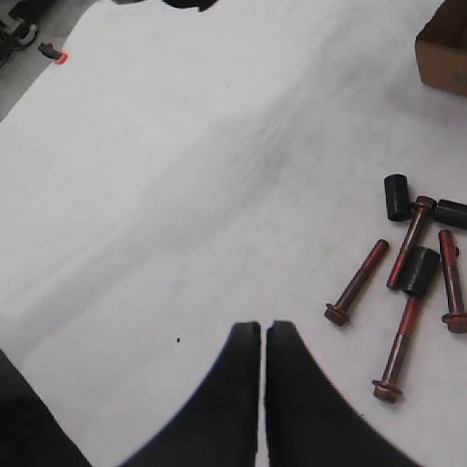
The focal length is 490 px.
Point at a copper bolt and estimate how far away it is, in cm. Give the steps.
Location: (459, 321)
Endpoints: (455, 245), (459, 333)
Span in the image = √((459 - 455)² + (333 - 245)²) = 88 px
Actual span ≈ 6.3 cm
Distance from the camera = focal length · actual span / span in the image = 490 · 6.3 / 88 = 35.1 cm
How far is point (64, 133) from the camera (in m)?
0.606
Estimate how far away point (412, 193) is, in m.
0.387
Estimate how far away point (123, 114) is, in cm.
57.5
